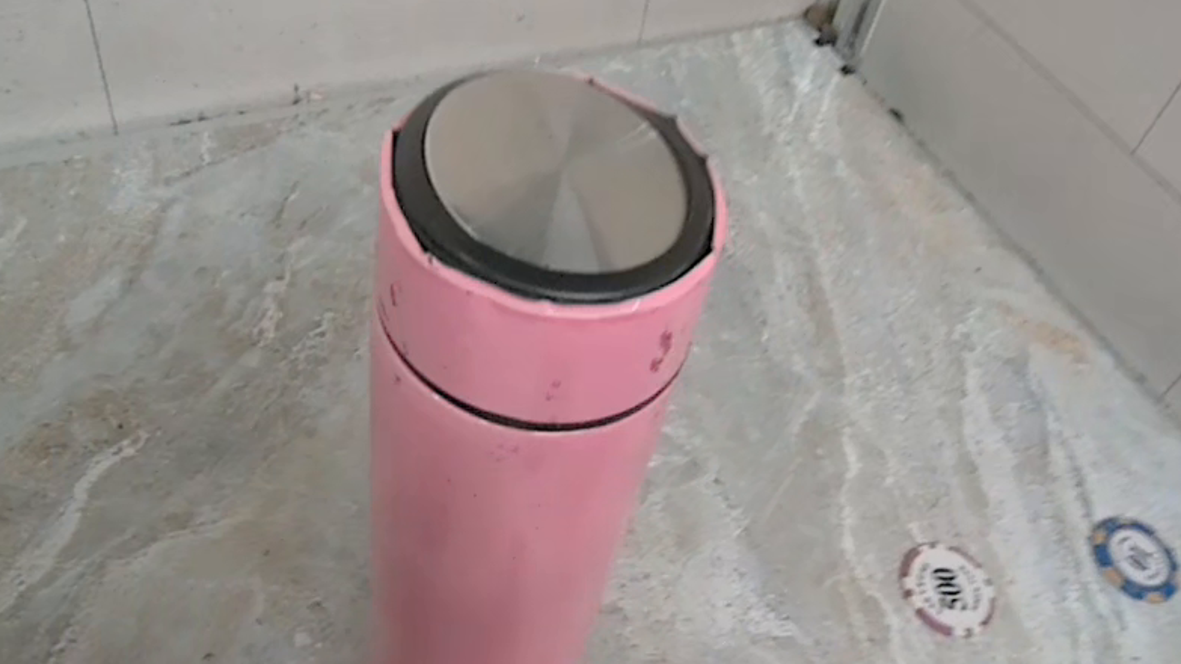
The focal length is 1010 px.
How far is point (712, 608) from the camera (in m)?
0.391
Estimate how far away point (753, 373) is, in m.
0.467
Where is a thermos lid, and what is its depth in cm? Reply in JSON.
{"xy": [554, 186], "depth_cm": 17.8}
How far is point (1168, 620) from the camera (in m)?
0.433
